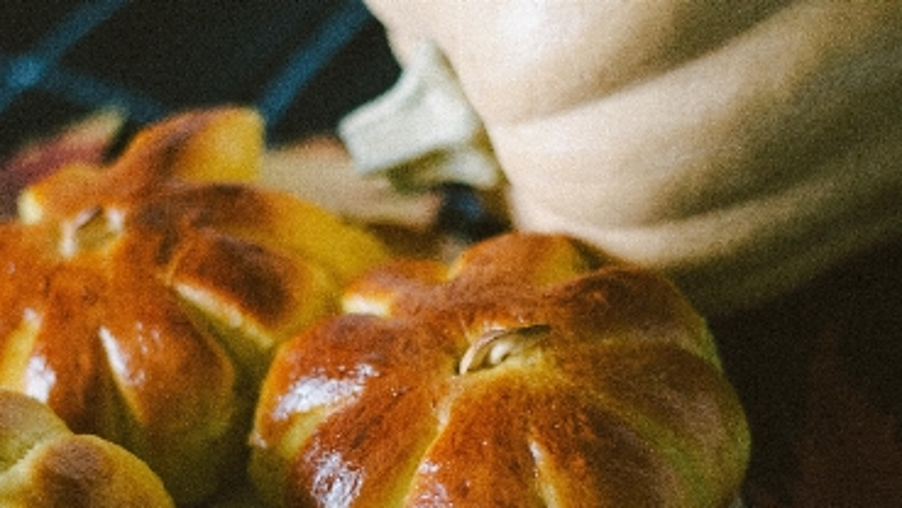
I'm wondering how far the surface at (x=695, y=245) is from the golden brown bread roll at (x=499, y=445). [mm]
=> It's about 74 mm.
I'm wondering how far the surface at (x=644, y=32) is from the surface at (x=871, y=340). [mm]
=> It's about 91 mm.
Depth to the golden brown bread roll at (x=499, y=445), please. [mm]
=> Roughly 320 mm.
